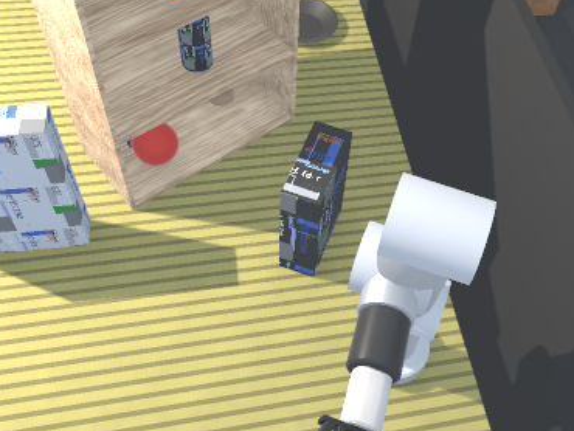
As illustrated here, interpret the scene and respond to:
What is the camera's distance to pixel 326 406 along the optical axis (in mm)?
1105

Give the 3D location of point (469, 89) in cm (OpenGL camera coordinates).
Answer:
(32.3, 22.5, -124.2)

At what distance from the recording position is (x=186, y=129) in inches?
54.85

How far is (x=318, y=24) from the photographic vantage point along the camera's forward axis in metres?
1.574

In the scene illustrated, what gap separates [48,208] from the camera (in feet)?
3.794

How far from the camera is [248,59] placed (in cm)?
125.7

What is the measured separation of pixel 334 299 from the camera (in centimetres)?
120.5

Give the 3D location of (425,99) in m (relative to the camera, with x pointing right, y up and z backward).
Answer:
(0.295, 0.246, -1.500)

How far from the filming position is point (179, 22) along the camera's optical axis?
1050mm

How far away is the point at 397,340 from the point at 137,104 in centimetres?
63.6

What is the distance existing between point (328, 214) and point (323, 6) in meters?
0.633

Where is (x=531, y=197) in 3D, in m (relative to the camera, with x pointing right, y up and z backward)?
(0.365, 0.026, -1.042)

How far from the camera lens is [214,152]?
1363mm

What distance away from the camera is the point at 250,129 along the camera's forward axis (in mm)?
1397

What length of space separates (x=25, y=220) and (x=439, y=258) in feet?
2.460
